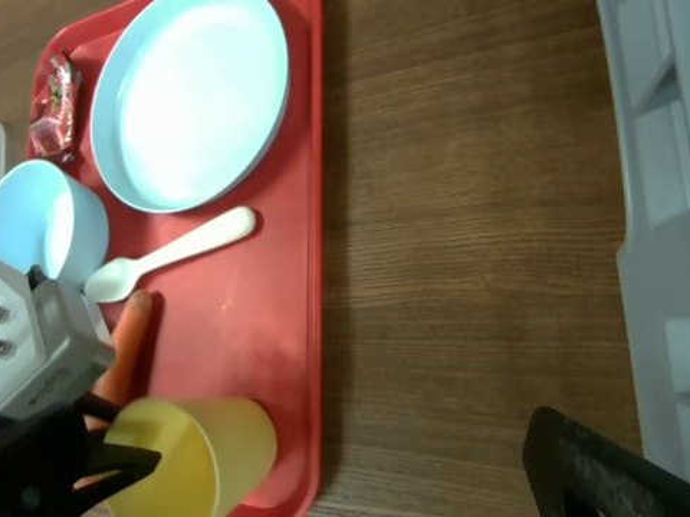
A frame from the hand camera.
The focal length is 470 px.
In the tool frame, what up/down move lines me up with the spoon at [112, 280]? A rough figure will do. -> 10 cm down
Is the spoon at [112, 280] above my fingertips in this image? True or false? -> true
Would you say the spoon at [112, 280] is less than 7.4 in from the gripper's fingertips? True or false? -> false
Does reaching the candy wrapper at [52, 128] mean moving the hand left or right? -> left
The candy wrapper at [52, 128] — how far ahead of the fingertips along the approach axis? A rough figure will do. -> 36 cm
